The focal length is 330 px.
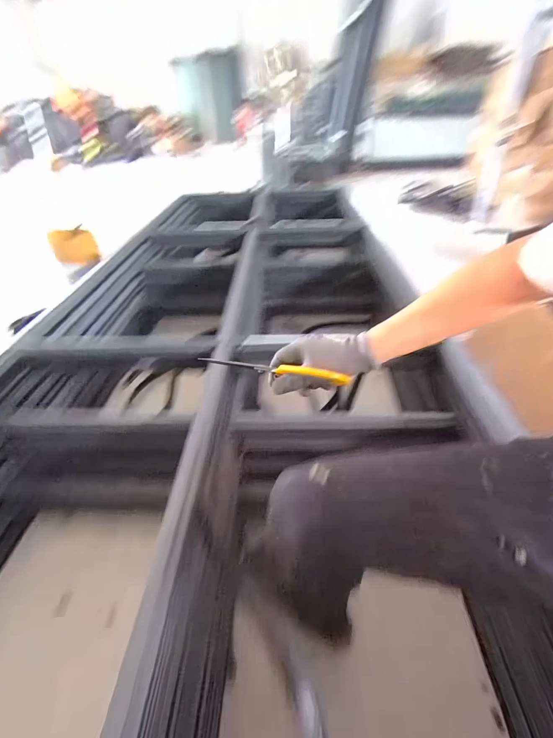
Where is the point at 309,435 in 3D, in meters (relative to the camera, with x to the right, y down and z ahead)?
(0.076, 0.152, 0.751)

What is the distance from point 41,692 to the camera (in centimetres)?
62.0

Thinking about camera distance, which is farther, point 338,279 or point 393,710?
point 338,279

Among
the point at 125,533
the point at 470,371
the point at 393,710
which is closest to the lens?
the point at 393,710

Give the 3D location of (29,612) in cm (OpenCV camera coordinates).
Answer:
(-53.8, 52.9, 71.0)

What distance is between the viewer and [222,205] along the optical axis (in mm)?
2507

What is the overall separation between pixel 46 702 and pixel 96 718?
106 mm

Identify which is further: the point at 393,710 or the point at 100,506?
the point at 100,506

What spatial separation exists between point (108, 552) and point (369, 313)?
56.13 inches

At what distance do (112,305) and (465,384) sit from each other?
1.601 m

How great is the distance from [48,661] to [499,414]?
1626mm

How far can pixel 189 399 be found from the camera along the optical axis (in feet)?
2.914

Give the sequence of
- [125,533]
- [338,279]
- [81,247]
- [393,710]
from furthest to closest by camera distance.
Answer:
1. [81,247]
2. [338,279]
3. [125,533]
4. [393,710]

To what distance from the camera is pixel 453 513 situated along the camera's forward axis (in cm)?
32.9

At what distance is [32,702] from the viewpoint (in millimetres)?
607

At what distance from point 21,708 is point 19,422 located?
1.836 ft

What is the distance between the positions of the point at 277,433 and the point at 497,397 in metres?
1.108

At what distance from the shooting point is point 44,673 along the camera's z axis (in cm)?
64.3

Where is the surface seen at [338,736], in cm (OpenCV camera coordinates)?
(10.9, 64.7, 57.5)

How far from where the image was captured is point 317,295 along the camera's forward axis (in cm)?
154.1

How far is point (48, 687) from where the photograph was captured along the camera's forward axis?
0.627m

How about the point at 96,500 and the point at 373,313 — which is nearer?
the point at 96,500

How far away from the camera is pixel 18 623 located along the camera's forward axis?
2.273ft
